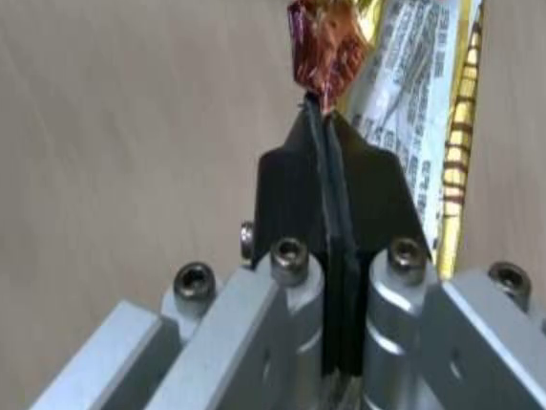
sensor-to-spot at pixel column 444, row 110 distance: 14.5 centimeters
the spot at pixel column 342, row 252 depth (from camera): 10.0 centimeters
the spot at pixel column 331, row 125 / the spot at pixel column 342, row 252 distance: 3.7 centimeters
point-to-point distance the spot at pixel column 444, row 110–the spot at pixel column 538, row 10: 20.2 centimeters
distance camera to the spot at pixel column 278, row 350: 8.6 centimeters
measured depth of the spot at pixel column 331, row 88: 13.4 centimeters
